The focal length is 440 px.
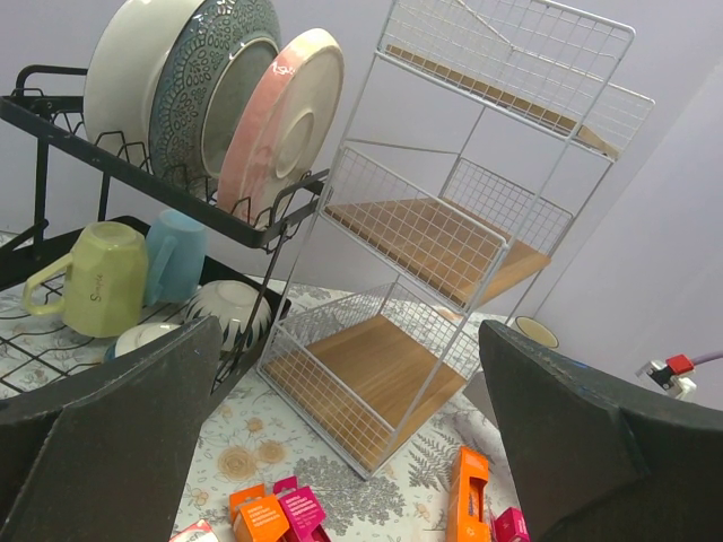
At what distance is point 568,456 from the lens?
3.46 inches

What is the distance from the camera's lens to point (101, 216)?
583 millimetres

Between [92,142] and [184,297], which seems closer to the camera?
[92,142]

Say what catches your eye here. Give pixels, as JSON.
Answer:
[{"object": "shelf", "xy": [452, 237]}]

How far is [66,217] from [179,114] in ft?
1.228

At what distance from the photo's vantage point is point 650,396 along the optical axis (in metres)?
0.082

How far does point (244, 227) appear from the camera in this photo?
1.170 ft

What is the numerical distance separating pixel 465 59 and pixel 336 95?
0.277 metres

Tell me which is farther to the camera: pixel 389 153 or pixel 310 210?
pixel 389 153

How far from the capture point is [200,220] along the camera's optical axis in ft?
1.198

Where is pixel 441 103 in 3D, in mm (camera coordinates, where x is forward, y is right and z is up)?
(719, 144, 280)

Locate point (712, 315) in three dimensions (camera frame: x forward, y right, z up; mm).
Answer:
(755, 621, -70)

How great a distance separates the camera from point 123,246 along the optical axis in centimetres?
45.8

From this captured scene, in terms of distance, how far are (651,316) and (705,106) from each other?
409 mm

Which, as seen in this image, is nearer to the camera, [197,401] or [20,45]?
[197,401]

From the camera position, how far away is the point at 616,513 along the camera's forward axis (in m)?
0.073

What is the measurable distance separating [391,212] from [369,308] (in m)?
0.303

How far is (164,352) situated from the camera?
0.108m
